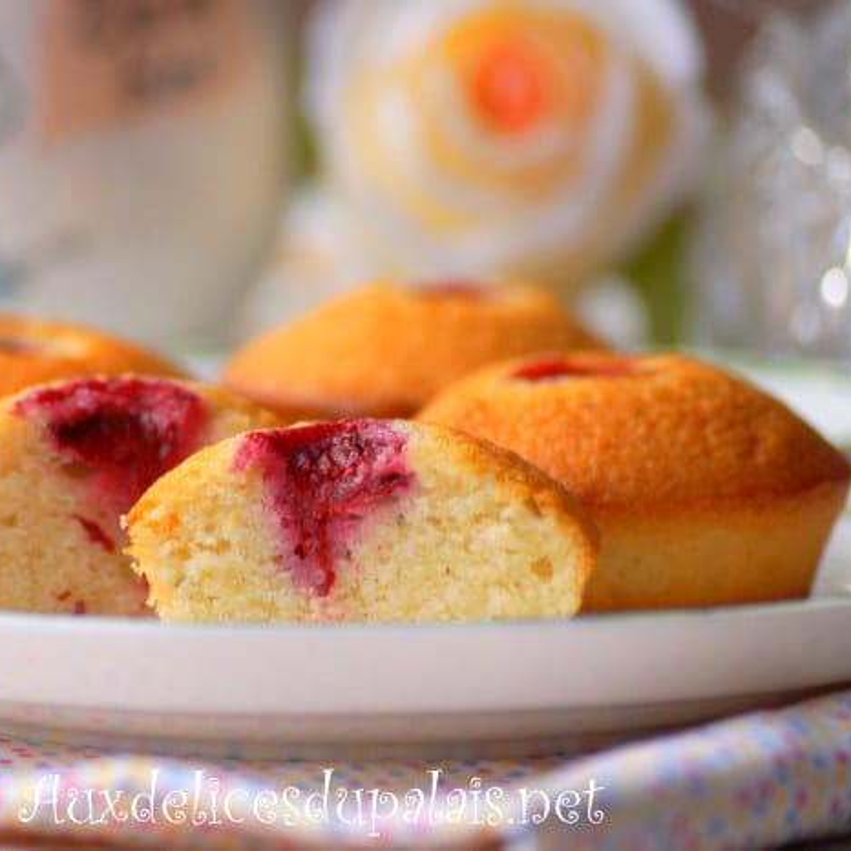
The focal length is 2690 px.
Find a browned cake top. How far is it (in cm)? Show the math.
Pixel: (641, 430)
Edges: (437, 397), (850, 466)
Span in pixels = sqrt((850 - 437)**2 + (466 - 397)**2) = 419 px
Real span ~ 5.3 cm
Distance from the camera = focal length * real span / span in pixels = 2690 * 5.3 / 419 = 34.0 cm
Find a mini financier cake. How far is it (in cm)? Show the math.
Pixel: (360, 530)
Edges: (126, 526), (594, 534)
Span in pixels = sqrt((594 - 126)**2 + (534 - 526)**2) = 468 px
Real span ~ 5.1 cm
Distance from the camera = focal length * real span / span in pixels = 2690 * 5.1 / 468 = 29.3 cm
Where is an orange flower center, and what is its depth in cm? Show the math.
Pixel: (510, 86)
Edges: (477, 53), (543, 117)
Span in pixels = sqrt((543 - 477)**2 + (117 - 53)**2) = 92 px
Real span ~ 1.8 cm
Distance from the camera = focal length * real span / span in pixels = 2690 * 1.8 / 92 = 52.6 cm
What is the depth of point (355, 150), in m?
0.56
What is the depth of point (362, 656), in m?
0.27
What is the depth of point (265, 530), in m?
0.30
